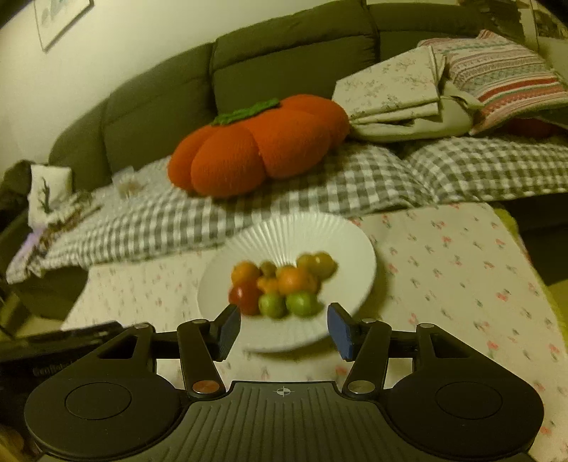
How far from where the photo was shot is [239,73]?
0.770 meters

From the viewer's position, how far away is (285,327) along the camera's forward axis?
0.258m

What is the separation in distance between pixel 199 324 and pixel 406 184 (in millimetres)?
384

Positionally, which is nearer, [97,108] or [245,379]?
[245,379]

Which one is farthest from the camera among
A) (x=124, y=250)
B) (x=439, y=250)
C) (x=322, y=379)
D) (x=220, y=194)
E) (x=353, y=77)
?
(x=353, y=77)

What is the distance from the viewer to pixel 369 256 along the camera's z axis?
0.917 ft

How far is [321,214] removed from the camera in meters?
0.358

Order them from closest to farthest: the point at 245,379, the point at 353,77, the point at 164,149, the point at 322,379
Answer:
the point at 322,379, the point at 245,379, the point at 353,77, the point at 164,149

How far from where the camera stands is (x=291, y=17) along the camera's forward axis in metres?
0.666

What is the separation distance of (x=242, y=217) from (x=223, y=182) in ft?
0.218

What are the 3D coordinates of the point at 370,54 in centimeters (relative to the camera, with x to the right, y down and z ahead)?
(26.8, -60.4, 64.2)

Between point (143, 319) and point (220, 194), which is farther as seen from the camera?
point (220, 194)

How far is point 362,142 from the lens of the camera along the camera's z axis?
524 millimetres

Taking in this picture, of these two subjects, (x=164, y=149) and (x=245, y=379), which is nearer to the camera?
(x=245, y=379)

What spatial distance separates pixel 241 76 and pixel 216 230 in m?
0.657

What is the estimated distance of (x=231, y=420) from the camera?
4.6 cm

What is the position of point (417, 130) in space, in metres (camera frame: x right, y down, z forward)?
(0.258, -0.225, 0.436)

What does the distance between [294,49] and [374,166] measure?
1.903ft

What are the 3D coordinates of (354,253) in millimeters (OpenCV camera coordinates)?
(80, 9, 300)

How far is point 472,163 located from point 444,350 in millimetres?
420

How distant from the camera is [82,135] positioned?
93.5 cm

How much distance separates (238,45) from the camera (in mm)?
739

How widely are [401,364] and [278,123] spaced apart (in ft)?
1.221
